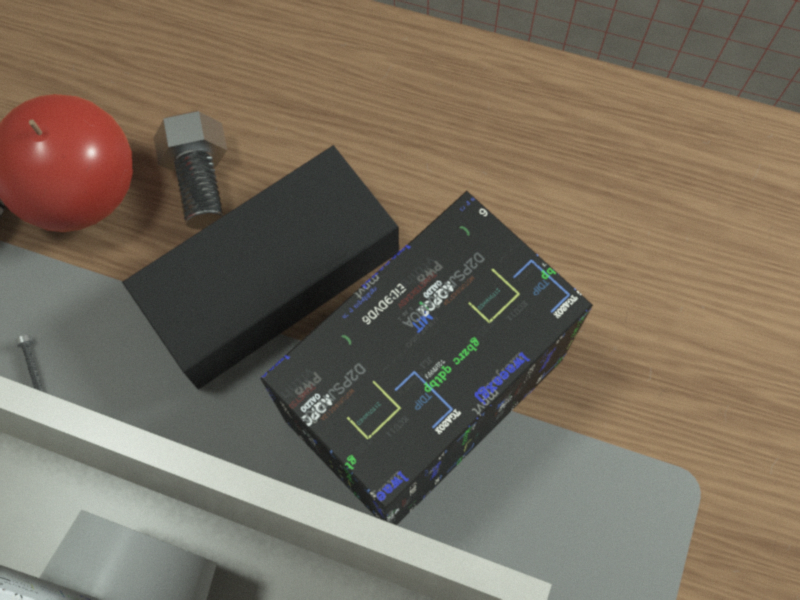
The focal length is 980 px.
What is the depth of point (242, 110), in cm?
52.8
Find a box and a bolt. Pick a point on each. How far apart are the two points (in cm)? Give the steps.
Box: at (264, 266), depth ≈ 46.0 cm
Bolt: at (193, 163), depth ≈ 49.3 cm
Gap in the image plane ≈ 6.7 cm
Depth gap = 49.3 - 46.0 = 3.3 cm
Straight-line distance = √(gap in the image plane² + depth gap²) = √(6.7² + 3.3²) = 7.5 cm
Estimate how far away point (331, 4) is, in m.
0.55
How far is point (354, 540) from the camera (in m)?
0.29
